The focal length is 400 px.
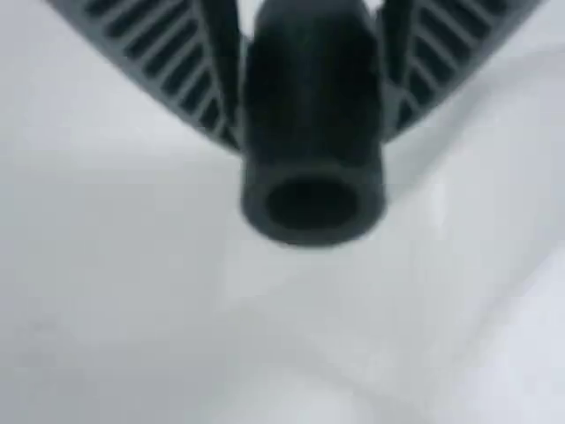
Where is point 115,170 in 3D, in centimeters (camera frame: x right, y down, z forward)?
(-6.3, -1.5, 14.3)

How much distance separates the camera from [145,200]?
14.8 cm

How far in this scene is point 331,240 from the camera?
0.088 m

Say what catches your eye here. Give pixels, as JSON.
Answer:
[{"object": "dark hollow sleeve", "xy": [313, 182]}]

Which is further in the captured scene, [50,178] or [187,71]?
[50,178]

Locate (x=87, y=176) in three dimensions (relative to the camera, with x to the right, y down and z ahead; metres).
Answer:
(-0.074, -0.013, 0.144)

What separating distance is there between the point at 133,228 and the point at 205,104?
0.305 feet

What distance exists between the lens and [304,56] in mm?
76

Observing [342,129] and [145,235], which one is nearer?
[342,129]

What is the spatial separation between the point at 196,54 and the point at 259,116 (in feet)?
0.051

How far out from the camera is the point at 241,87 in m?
0.083

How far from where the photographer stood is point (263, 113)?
0.249 feet

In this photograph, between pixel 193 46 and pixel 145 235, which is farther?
pixel 145 235

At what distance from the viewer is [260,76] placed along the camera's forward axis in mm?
79

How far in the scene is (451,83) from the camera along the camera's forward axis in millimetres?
70

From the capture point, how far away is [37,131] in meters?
0.135
